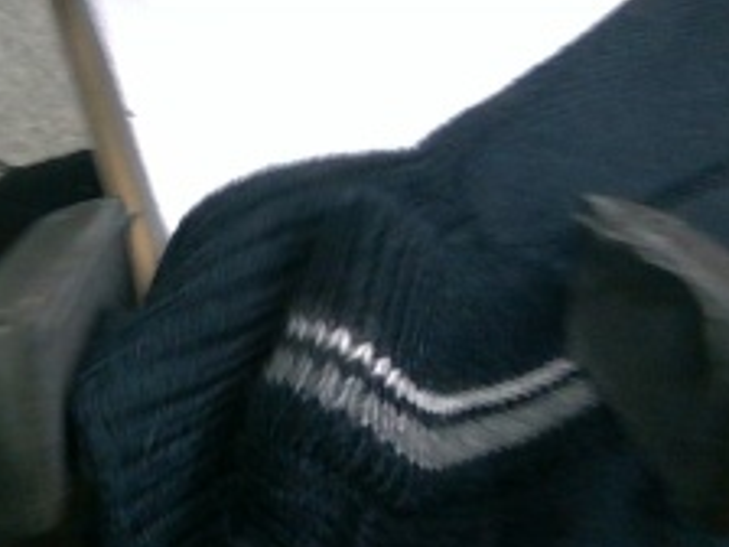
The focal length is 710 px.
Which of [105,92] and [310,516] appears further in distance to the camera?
[105,92]

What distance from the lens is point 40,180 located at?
17.4 centimetres

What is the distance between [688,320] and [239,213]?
0.180ft

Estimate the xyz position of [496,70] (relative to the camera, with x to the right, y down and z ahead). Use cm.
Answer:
(2.5, -3.9, 13.6)

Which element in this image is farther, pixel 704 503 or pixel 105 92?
pixel 105 92

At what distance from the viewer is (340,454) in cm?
8.5

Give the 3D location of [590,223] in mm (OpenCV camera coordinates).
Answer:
(29, -7, 94)

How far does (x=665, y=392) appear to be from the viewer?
8.3 cm

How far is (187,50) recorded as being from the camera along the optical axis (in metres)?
0.120

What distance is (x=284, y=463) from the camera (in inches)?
3.33

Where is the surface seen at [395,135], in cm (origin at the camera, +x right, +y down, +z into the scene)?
(0.5, -2.4, 12.0)

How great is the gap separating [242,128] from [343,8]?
32mm

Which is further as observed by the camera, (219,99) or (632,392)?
(219,99)

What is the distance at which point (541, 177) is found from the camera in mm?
118

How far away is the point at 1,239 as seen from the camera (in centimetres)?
15.7

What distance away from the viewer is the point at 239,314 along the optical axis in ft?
0.286

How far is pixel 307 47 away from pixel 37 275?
7.2 centimetres

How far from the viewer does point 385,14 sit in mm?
134

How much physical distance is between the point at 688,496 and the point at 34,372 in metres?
0.068

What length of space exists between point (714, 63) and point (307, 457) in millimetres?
117

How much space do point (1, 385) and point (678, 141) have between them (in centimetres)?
11.9
